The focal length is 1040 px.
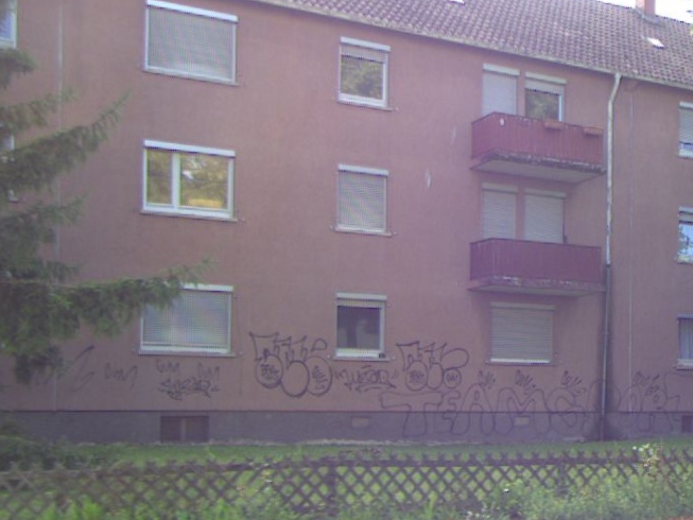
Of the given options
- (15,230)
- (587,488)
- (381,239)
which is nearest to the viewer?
(587,488)

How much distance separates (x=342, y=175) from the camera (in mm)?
24015

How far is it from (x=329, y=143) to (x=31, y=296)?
444 inches

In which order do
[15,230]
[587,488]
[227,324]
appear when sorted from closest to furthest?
[587,488] < [15,230] < [227,324]

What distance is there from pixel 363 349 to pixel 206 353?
3.52 m

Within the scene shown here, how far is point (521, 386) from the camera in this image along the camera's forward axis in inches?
992

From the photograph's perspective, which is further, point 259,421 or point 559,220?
point 559,220

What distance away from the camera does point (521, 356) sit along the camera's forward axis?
25.2 metres

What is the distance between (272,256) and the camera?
75.6ft

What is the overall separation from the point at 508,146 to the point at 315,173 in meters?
4.52

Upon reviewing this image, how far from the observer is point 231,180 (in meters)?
22.9

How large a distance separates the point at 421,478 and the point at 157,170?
53.1 feet

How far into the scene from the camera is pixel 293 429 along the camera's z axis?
2290 cm

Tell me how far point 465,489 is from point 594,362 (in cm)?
1643

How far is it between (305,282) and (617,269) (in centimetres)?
856

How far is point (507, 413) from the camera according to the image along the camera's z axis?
25011mm

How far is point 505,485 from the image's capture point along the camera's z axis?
10.4 metres

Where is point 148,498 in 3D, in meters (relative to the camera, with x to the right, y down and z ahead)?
(-1.75, 2.05, 9.56)

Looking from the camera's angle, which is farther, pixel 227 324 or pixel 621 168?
pixel 621 168

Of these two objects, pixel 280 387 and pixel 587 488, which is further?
pixel 280 387

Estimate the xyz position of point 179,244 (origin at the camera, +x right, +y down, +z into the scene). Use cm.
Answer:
(-333, -27, 2234)

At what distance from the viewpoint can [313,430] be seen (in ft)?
76.0

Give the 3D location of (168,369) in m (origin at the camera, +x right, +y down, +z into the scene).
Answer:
(-3.56, 2.20, 22.08)
